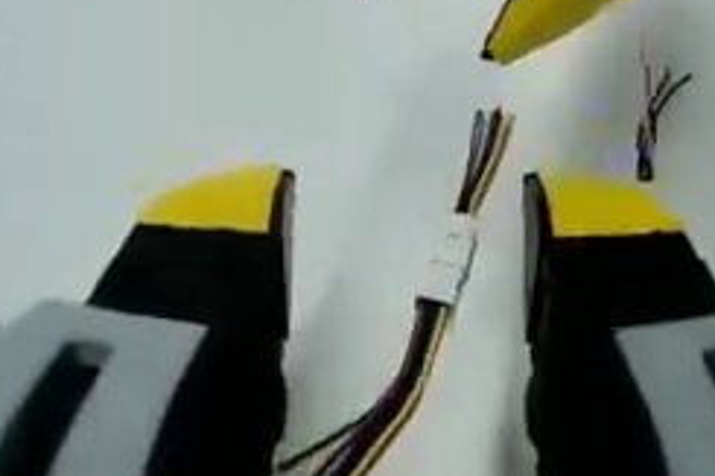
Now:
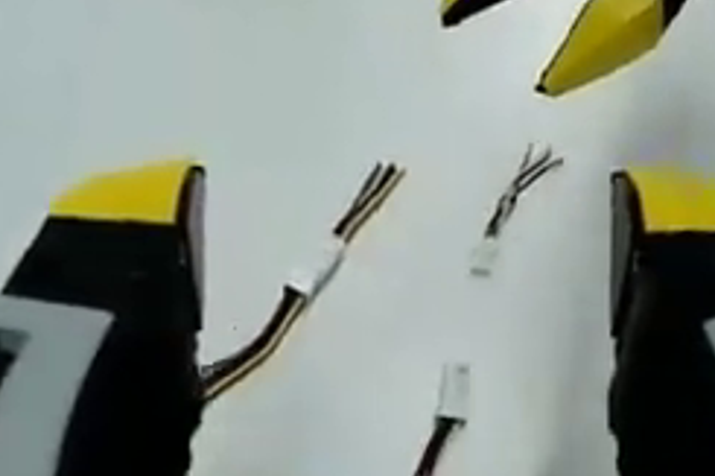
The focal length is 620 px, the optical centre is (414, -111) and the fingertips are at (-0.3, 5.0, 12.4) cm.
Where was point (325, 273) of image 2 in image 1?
[460, 265]
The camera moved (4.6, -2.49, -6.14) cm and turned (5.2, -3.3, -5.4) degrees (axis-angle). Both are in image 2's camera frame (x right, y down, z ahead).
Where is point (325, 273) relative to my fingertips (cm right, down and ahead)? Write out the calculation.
Same point in image 1: (460, 265)
Lens distortion: too large to triangulate
Depth ≈ 21.1 cm
Right of the camera ≈ -3.5 cm
Down from the camera ≈ 15.3 cm
Offset = (right, down, depth) − fingertips = (-3.5, 15.3, 21.1) − (-0.3, 5.0, 12.4) = (-3.2, 10.3, 8.7) cm
Would the fingertips close on that exact spot? no
